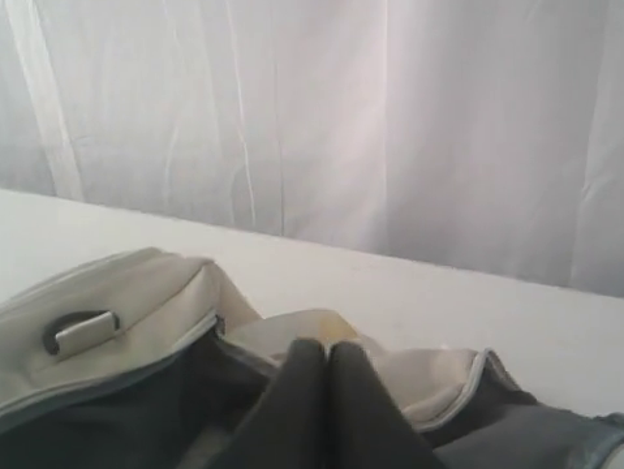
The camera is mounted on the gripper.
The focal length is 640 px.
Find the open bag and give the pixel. 68,365
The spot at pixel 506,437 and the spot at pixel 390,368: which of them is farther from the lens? The spot at pixel 390,368 is the more distant one.
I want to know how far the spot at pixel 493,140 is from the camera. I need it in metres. Looks like 0.794 meters.
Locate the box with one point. I can't spot any box.
